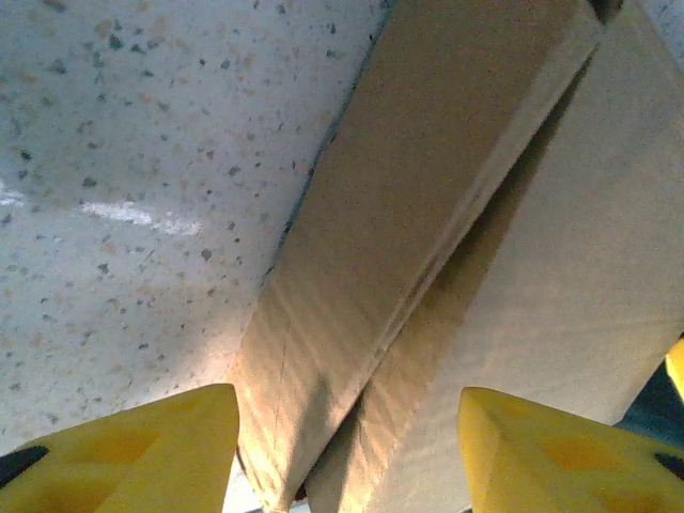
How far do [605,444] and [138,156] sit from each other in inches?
4.36

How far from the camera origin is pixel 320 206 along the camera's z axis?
0.401 feet

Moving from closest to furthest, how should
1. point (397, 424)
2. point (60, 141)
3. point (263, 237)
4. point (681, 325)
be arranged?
point (60, 141), point (397, 424), point (263, 237), point (681, 325)

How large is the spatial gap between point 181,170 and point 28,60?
0.04m

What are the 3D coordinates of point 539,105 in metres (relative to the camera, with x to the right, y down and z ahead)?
(0.038, -0.029, 0.079)

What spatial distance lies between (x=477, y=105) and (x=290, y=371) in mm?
92

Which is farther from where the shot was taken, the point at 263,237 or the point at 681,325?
the point at 681,325

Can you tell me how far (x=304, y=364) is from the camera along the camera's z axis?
0.409ft

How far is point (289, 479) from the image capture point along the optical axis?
13.0cm

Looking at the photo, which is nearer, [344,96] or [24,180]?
[24,180]

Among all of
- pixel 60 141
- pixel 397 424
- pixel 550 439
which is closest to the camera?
pixel 550 439

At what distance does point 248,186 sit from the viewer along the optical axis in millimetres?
119

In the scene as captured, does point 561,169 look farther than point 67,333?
No

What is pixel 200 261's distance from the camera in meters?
0.13

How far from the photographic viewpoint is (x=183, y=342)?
0.475 feet

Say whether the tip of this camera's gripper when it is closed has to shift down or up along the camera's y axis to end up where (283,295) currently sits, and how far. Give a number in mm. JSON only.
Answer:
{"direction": "up", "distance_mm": 21}

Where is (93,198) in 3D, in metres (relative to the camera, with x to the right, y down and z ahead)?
(-0.060, -0.014, 0.100)

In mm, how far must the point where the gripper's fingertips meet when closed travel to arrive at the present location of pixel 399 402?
24

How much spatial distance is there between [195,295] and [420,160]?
3.31 inches

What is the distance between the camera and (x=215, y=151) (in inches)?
4.25

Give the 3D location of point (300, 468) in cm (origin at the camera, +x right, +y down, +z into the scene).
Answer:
(-1.3, 6.5, 12.7)

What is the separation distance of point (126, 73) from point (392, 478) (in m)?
0.12

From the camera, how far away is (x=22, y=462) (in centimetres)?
6.0

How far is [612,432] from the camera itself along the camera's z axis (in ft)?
0.23

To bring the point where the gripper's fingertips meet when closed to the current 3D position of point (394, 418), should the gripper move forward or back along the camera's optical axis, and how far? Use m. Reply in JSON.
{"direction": "forward", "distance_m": 0.020}

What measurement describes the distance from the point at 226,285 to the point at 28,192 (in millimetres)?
61

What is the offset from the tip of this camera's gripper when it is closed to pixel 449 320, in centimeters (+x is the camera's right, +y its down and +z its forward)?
(2.5, -1.9, 0.9)
